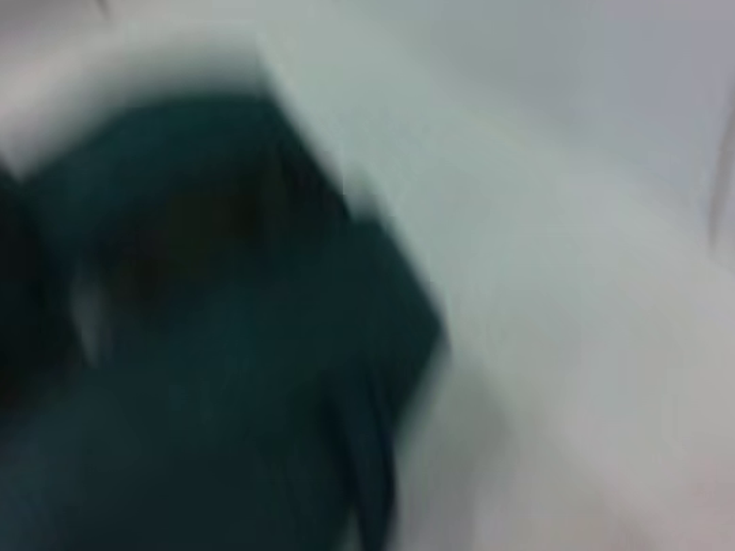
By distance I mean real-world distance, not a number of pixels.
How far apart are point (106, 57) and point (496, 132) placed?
0.351 m

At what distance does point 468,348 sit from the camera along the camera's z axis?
48.8 centimetres

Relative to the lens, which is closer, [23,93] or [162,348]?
[162,348]

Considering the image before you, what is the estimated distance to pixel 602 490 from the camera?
1.390 feet

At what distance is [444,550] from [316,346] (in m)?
0.162

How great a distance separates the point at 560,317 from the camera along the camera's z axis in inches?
19.68

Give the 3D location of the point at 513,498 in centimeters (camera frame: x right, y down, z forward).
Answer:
(7.4, 11.3, 42.3)

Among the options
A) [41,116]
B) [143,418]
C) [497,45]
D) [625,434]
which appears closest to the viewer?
[143,418]

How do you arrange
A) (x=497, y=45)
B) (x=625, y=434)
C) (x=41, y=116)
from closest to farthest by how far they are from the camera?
(x=625, y=434) → (x=497, y=45) → (x=41, y=116)

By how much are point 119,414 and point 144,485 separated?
25mm

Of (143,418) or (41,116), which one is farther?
(41,116)

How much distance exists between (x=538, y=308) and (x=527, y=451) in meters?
0.098

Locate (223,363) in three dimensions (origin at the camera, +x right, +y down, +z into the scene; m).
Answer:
(-0.050, 0.031, 0.289)

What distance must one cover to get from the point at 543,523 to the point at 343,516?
155mm

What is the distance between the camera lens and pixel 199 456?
0.276m

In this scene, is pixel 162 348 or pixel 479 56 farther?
pixel 479 56

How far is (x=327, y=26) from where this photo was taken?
2.274ft

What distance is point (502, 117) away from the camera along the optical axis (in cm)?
59.4

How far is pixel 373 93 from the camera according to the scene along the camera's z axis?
2.080 feet

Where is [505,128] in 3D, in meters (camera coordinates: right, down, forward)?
(0.099, -0.105, 0.591)

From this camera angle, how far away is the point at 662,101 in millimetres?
482

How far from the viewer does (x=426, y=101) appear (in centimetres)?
62.5

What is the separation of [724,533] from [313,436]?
0.230 metres
